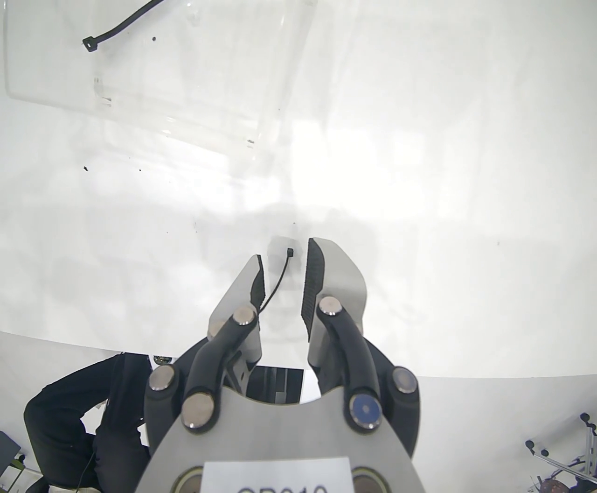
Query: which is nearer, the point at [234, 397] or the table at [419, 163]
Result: The point at [234, 397] is closest.
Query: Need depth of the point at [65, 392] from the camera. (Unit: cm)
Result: Maybe 58.8 centimetres.
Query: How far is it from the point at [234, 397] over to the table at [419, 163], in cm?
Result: Roughly 13.5 centimetres in a straight line.
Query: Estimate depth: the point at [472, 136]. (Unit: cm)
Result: The depth is 11.2 centimetres.
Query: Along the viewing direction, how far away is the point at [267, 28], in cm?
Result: 9.5 centimetres, roughly.
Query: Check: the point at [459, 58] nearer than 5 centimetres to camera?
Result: No
